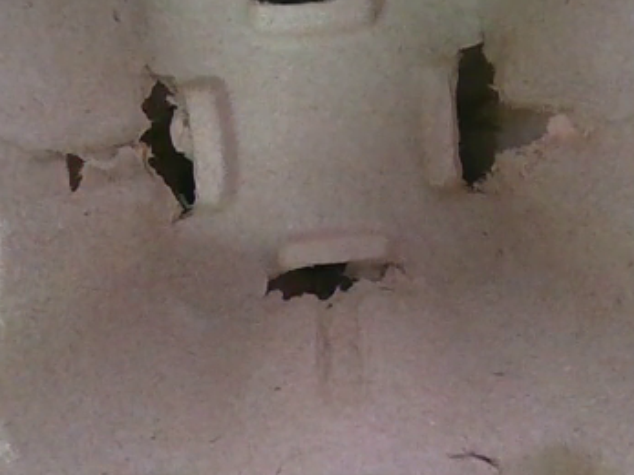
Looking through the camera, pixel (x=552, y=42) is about 9 centimetres away.
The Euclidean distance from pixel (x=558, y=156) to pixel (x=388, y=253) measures 3 centimetres.
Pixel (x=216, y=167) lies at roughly 10 centimetres from the camera.
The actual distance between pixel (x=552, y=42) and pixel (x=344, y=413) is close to 5 centimetres.
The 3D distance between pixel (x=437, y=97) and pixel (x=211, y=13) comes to 3 centimetres.
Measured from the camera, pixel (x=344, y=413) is 9 centimetres away.
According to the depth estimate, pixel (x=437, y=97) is 10 centimetres from the camera.
